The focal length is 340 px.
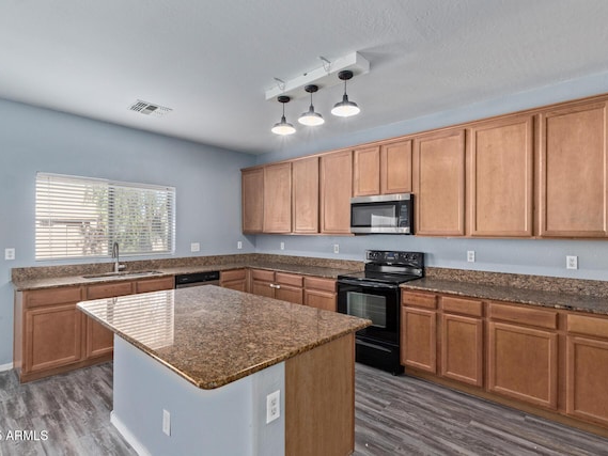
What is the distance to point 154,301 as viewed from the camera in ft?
8.09

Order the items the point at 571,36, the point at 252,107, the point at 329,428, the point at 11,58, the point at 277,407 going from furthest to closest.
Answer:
the point at 252,107 > the point at 11,58 > the point at 571,36 > the point at 329,428 > the point at 277,407

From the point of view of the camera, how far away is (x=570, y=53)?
2340 mm

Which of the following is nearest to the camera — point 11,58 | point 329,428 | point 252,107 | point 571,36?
point 329,428

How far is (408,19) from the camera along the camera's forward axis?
6.57 feet

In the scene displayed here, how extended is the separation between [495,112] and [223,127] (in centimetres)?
303

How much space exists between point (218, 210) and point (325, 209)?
187 centimetres

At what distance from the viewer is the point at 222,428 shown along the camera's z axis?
1543mm

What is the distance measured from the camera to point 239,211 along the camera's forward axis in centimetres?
556

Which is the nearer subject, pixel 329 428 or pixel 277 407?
pixel 277 407

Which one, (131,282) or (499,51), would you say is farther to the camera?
(131,282)

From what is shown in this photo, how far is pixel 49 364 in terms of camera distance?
3.25 meters

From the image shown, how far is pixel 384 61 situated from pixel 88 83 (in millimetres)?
2514

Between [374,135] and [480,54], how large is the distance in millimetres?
1845

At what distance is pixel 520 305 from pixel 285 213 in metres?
3.11

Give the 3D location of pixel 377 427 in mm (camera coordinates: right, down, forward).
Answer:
(544, 1467, 2445)

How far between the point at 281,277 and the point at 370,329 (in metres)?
1.44

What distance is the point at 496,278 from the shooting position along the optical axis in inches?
125

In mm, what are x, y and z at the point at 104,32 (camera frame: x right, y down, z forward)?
(-1279, -1255, 2191)

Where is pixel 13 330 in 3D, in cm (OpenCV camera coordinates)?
(-293, 103, 348)

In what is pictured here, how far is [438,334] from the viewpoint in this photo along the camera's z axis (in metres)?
3.04

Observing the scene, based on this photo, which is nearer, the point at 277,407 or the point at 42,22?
the point at 277,407

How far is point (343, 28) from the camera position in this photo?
209 cm
